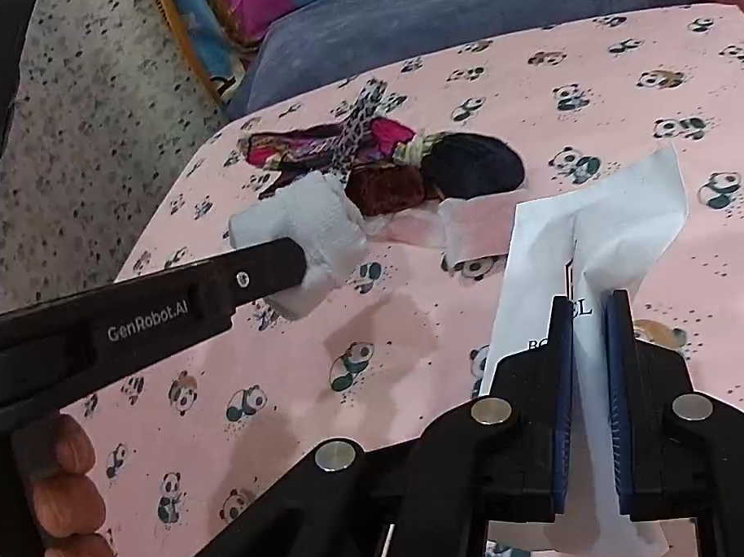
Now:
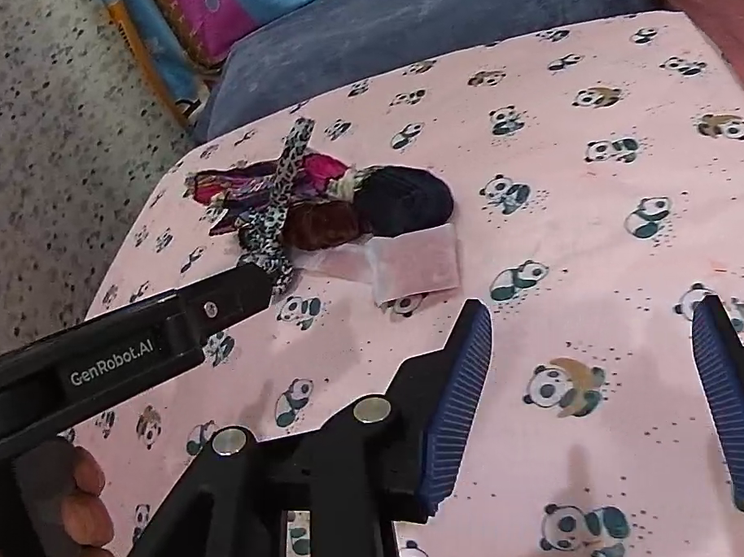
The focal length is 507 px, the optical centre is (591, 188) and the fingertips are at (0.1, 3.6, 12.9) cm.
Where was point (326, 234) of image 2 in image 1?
[390, 199]
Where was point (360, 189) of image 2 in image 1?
[429, 154]
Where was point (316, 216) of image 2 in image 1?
[379, 181]
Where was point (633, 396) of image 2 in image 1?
[715, 355]
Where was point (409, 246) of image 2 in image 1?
[482, 210]
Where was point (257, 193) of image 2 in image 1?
[319, 155]
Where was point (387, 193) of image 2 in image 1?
[461, 156]
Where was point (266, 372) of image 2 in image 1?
[320, 336]
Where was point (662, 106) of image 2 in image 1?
[725, 90]
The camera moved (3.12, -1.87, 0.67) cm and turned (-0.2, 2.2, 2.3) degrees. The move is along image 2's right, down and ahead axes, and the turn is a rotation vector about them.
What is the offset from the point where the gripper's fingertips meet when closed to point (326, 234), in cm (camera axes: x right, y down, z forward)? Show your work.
In image 1: (390, 199)
Lens distortion: too large to triangulate
Depth ~ 29.5 cm
Right of the camera ~ -17.1 cm
Down from the camera ~ 3.0 cm
Offset = (right, down, depth) - fingertips = (-17.1, 3.0, 29.5) - (0.1, 3.6, 12.9) = (-17.2, -0.6, 16.6) cm
If I closed now, would that point be between the fingertips? no
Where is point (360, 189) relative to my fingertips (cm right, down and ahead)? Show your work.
In image 1: (429, 154)
Lens distortion: too large to triangulate
Depth ~ 29.3 cm
Right of the camera ~ -14.4 cm
Down from the camera ~ 0.1 cm
Offset = (right, down, depth) - fingertips = (-14.4, 0.1, 29.3) - (0.1, 3.6, 12.9) = (-14.5, -3.5, 16.4) cm
If I closed now, would that point be between the fingertips? no
